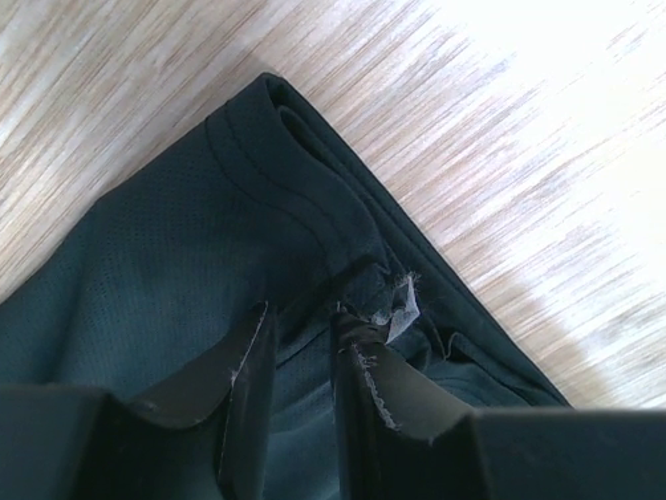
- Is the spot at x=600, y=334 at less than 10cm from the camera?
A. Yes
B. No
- B.
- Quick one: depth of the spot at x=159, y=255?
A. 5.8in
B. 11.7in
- A.
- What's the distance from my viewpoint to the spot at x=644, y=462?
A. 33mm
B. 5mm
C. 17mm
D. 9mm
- A.
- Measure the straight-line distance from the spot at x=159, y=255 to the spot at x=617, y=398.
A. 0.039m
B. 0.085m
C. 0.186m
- C.
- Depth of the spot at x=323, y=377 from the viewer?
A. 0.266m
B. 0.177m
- B.
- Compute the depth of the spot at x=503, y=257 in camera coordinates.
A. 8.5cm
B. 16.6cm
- B.
